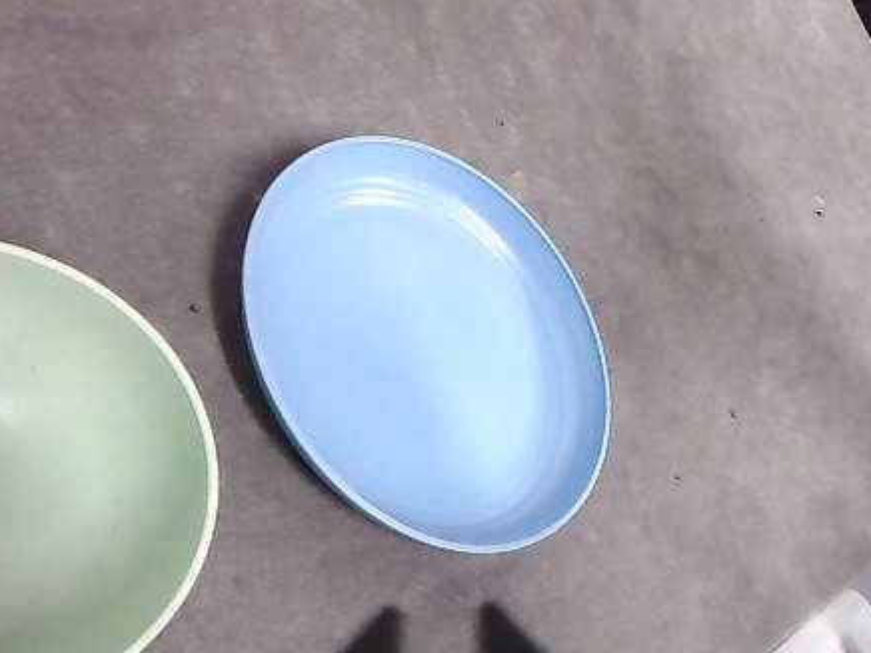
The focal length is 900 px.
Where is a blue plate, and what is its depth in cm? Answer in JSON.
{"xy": [424, 342], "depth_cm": 42.2}
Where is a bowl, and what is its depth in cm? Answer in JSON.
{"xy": [8, 472], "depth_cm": 29.6}
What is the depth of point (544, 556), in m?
0.430
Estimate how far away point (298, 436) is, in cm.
34.2
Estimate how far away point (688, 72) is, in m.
0.674
